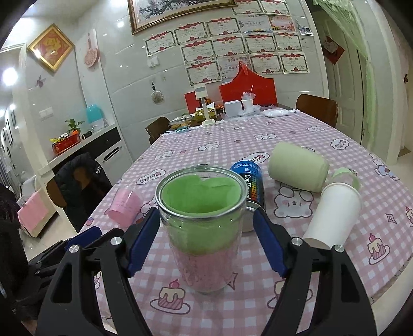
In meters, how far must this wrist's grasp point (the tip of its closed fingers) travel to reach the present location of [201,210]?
0.008

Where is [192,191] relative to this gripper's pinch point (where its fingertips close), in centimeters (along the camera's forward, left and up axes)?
(0.5, 1.2, 1.8)

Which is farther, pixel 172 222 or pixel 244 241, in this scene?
pixel 244 241

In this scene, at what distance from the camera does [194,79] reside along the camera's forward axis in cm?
120.1

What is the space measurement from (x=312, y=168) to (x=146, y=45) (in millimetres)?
1550

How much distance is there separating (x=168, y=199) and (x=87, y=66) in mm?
1870

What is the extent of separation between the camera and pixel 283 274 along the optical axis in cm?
5.9

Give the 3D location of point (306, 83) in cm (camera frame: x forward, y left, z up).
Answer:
(109.7, -93.3, 78.2)

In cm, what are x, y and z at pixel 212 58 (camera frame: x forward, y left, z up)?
(109.7, -6.0, 91.8)

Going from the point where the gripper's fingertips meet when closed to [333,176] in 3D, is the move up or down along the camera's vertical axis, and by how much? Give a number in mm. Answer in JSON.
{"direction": "up", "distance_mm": 25}

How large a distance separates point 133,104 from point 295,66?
154.1 centimetres

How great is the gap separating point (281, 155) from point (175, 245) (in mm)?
236

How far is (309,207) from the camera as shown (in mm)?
226

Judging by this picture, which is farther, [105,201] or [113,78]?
[113,78]

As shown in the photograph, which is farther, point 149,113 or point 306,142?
point 149,113

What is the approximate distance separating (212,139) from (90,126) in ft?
4.490

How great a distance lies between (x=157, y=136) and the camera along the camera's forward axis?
0.937 metres

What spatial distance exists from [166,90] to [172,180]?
137.2 cm

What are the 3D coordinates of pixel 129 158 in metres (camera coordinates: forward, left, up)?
(1.591, 0.816, 0.118)

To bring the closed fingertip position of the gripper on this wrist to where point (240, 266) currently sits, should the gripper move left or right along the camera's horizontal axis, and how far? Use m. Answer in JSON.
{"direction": "right", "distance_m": 0.045}

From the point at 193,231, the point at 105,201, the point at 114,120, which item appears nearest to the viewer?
the point at 193,231

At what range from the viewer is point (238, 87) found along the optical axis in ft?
3.378

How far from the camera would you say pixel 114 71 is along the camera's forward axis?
3.815ft

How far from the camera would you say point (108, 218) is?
0.326 meters

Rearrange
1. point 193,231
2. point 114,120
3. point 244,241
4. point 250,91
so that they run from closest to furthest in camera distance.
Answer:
point 193,231, point 244,241, point 250,91, point 114,120

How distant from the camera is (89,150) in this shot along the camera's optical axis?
1.062m

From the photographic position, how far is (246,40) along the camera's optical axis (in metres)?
0.984
